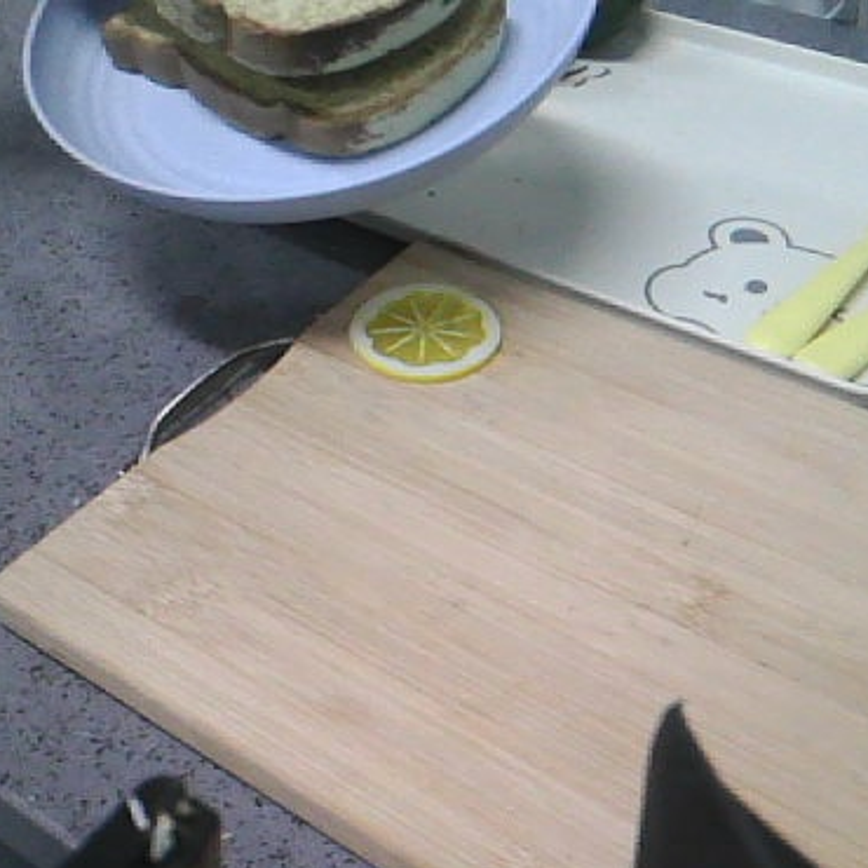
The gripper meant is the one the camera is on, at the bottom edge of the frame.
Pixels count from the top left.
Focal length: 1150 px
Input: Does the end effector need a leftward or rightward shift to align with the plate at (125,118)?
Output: left
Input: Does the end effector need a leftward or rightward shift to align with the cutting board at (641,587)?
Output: right
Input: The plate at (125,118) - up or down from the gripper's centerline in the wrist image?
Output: up
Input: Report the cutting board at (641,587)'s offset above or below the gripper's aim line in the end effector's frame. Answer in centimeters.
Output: down 6.9cm
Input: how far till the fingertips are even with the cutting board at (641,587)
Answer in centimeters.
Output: ~23.1cm
